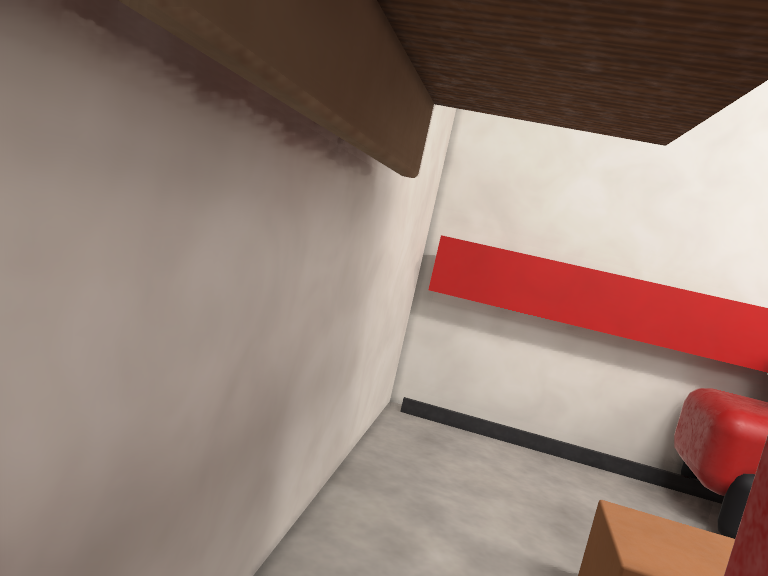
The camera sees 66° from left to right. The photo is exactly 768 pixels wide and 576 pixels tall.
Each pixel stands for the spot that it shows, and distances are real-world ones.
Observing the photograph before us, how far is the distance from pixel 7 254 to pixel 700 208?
3.510 metres

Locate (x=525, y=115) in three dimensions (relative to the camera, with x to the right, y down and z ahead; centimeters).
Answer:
(43.4, -52.9, 179.9)

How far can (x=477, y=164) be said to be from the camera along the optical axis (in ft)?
11.750

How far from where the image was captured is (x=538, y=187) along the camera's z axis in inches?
138.38

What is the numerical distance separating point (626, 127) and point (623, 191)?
188.7 centimetres

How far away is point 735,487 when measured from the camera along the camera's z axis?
2.745 meters

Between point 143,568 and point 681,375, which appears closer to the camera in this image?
point 143,568

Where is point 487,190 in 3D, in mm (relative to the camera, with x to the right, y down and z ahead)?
(632, -595, 3580)

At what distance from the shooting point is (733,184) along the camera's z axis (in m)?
3.290

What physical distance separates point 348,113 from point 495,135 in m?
2.622

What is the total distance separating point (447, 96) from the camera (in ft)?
5.824

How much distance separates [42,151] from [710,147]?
3514 millimetres

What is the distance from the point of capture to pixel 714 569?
1.743 metres

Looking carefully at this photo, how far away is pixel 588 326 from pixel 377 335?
131.3 cm

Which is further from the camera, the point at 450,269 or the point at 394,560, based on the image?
the point at 450,269

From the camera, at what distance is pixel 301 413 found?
189.3 centimetres

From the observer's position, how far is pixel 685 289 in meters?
3.382

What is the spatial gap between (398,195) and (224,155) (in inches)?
61.38

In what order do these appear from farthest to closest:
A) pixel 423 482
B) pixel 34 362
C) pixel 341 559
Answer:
pixel 423 482
pixel 341 559
pixel 34 362

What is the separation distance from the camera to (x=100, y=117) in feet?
2.375

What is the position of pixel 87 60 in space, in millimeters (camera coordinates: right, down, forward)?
(-345, -265, 682)

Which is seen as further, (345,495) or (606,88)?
(345,495)

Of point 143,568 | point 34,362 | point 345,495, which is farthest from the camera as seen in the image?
point 345,495
